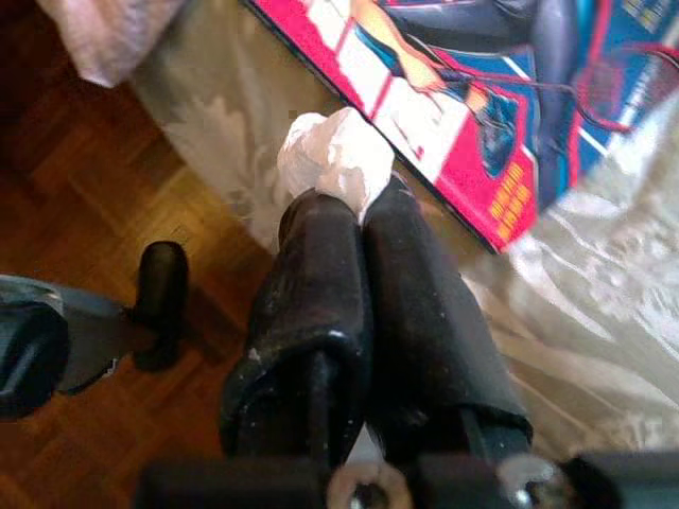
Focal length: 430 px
Give the depth of point <151, 182> relative to the camera. (Unit: cm) -> 68.4 cm
Next, the distance between the grey flowered sheet seen at <594, 319> and point <207, 68>. (Unit: cm) -> 25.5 cm
